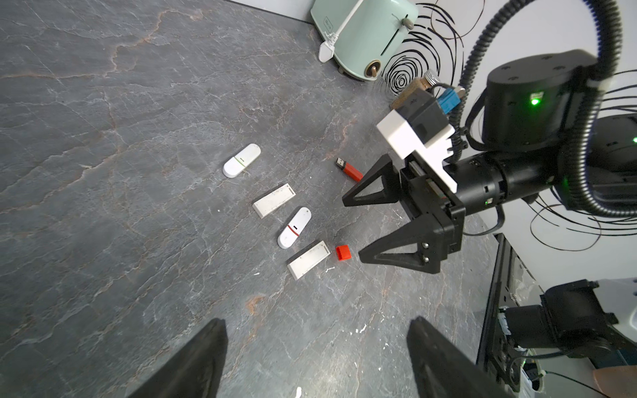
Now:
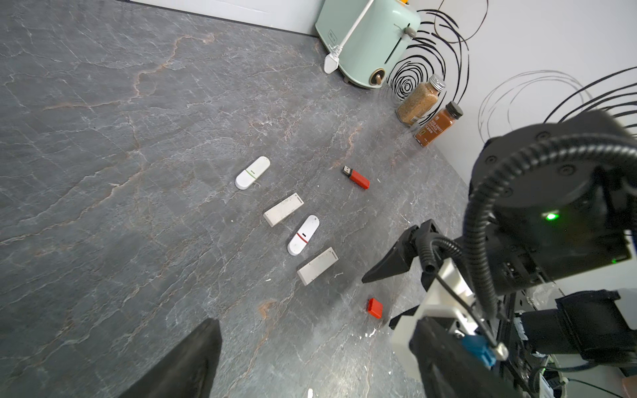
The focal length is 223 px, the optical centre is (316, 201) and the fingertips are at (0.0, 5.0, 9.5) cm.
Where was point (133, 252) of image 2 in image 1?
[106, 241]
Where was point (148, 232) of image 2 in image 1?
[124, 220]
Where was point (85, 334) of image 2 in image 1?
[47, 332]
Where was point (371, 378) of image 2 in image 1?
[361, 375]
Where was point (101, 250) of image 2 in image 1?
[69, 239]
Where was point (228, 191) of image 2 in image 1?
[215, 179]
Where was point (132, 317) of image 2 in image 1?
[104, 313]
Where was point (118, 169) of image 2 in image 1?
[90, 150]
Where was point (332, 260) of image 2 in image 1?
[324, 254]
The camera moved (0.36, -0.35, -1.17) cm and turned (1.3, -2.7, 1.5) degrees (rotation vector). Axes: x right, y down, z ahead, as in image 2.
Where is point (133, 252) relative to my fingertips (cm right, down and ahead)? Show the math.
Match in image 1: (106, 241)
Lens distortion: small
With the camera's turn undone = (106, 241) rotated by (-1.3, 2.7, -1.5) degrees = (125, 250)
Parallax in x = 125 − 133 = -8 px, too small to triangulate
Depth by eye ≈ 19.0 cm
Right of the camera ≈ -15.6 cm
Down from the camera ≈ 4.1 cm
Offset = (right, down, depth) − fingertips = (-15.6, 4.1, 19.0) − (0.0, 5.0, 9.5) = (-15.6, -0.9, 9.5) cm
Between the fingers? no
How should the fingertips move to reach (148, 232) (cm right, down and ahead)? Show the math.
Match in image 1: (124, 220)
Lens distortion: small
With the camera's turn undone = (124, 220) rotated by (-1.3, 2.7, -1.5) degrees = (142, 229)
Parallax in x = 142 − 148 = -6 px, too small to triangulate
Depth by eye ≈ 20.2 cm
Right of the camera = (x − centre x) × depth ÷ focal length = (148 − 316) × 20.2 ÷ 223 = -15.2 cm
Down from the camera = (y − centre y) × depth ÷ focal length = (232 − 201) × 20.2 ÷ 223 = 2.8 cm
Offset = (right, down, depth) − fingertips = (-15.2, 2.8, 20.2) − (0.0, 5.0, 9.5) = (-15.2, -2.2, 10.7) cm
Between the fingers? no
